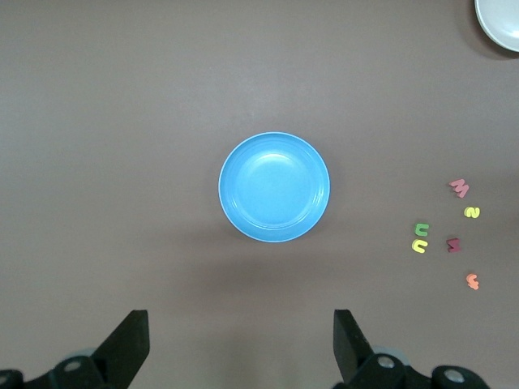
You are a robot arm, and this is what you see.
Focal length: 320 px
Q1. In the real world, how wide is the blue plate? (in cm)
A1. 19.8 centimeters

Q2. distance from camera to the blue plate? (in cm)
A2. 57.8 centimeters

